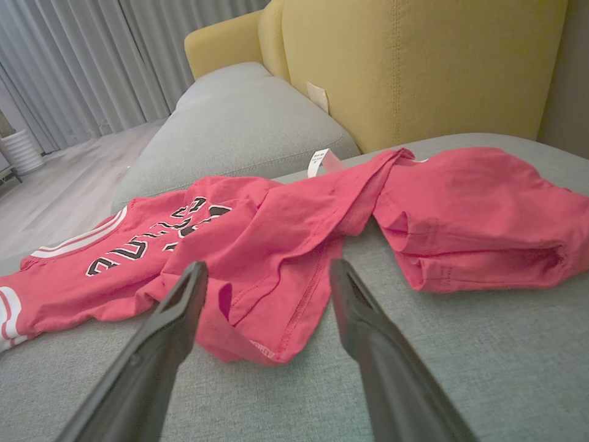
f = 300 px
### i need the depth for the yellow backrest at 411,67
0.51 meters

### Roughly how far is point 504,418 from the yellow backrest at 411,67 in the actual scene?
0.51 meters

### Out of point 0,98 and point 291,242, which one is the farther away?
Point 0,98

### For my depth test, please say which of point 586,353 and point 30,116 is the farther object.
Point 30,116

### From where this photo was taken, how far away is point 134,72?
3.21 meters

### Need the closer of point 504,418 and point 126,53 to the camera.
Point 504,418

